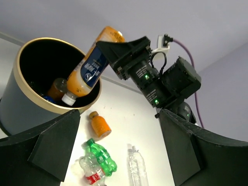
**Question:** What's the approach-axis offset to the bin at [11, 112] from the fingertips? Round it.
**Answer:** 12 centimetres

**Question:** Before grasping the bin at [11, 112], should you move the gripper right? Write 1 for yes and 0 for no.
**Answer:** 0

